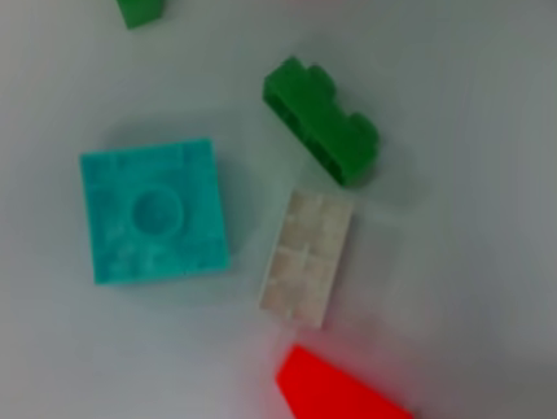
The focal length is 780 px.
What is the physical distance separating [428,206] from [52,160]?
9.5 cm

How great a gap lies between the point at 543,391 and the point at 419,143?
68 millimetres

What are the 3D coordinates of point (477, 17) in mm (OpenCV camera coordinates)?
(52, -50, 207)

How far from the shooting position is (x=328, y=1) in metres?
0.21

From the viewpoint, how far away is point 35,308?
7.52 inches

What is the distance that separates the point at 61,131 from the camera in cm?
19.8

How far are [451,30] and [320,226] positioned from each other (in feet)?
0.21

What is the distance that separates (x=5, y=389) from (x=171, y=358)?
1.57 inches

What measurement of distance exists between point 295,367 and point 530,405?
59 millimetres

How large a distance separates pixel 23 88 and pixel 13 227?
3.5 cm

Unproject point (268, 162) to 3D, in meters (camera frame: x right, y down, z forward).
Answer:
(-0.002, -0.012, 0.199)

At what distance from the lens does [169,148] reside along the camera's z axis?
188mm

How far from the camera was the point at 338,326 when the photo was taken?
0.19 m

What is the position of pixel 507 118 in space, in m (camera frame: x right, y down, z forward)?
(0.058, -0.023, 0.203)

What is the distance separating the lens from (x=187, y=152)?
188 millimetres

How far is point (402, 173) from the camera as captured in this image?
7.87 inches

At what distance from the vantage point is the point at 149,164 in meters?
0.19

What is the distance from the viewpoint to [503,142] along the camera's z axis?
7.95 inches
